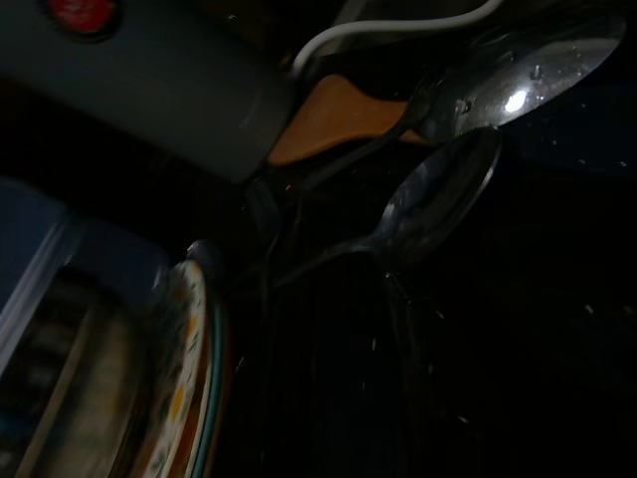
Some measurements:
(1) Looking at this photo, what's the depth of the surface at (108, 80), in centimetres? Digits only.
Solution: 27.6
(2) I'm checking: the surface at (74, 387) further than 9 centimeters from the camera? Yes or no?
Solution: yes
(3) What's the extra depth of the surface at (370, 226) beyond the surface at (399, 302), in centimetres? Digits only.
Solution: 7.0
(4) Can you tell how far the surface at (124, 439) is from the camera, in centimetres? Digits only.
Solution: 21.2
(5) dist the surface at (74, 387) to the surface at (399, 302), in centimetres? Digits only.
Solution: 18.1
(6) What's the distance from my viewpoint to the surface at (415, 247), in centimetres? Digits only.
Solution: 12.6
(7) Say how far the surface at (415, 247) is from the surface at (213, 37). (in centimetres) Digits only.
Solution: 25.3
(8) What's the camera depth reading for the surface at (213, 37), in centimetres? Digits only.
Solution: 29.4
